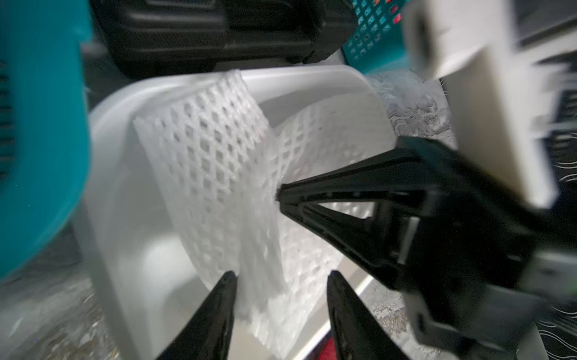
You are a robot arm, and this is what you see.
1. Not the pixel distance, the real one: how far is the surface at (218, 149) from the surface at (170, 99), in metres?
Close to 0.033 metres.
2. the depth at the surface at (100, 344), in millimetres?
Its depth is about 120 millimetres.
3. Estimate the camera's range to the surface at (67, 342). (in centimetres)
Approximately 11.3 centimetres.
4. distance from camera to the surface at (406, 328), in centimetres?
Roughly 26.3 centimetres from the viewpoint.
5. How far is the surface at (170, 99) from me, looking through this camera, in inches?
Around 4.1 inches.
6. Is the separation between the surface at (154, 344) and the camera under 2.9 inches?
no
